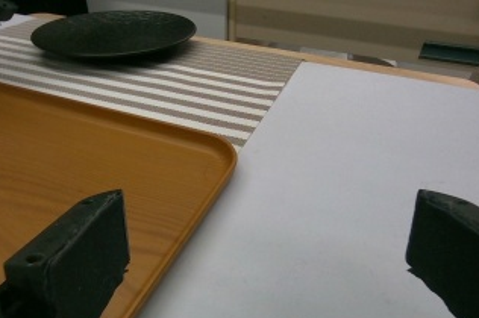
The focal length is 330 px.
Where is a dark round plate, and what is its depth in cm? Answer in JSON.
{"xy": [109, 34], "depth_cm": 46.2}
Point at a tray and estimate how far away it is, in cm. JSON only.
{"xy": [21, 149], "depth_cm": 25.0}
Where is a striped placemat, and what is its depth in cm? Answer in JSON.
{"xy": [209, 90], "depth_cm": 34.8}
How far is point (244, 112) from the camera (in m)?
0.31
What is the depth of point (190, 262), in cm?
17.9
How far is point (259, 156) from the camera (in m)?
0.26
